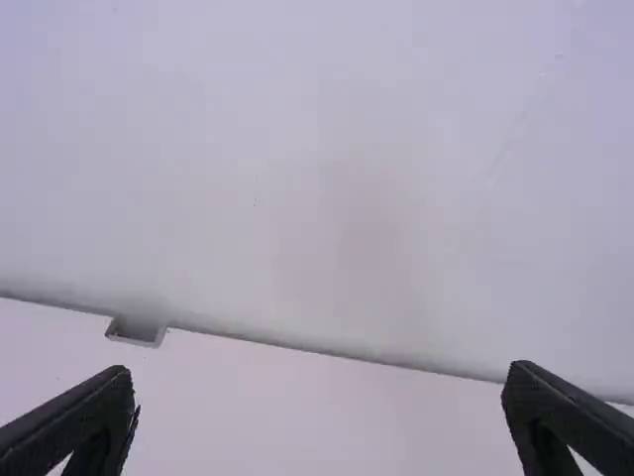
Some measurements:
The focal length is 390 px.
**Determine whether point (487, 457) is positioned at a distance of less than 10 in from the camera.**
No.

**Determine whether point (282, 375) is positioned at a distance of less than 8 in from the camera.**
No.

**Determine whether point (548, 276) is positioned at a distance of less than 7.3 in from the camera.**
No.

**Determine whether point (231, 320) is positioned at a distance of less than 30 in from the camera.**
Yes.

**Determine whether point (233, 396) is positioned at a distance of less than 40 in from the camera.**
Yes.

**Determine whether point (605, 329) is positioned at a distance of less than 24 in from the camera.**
Yes.

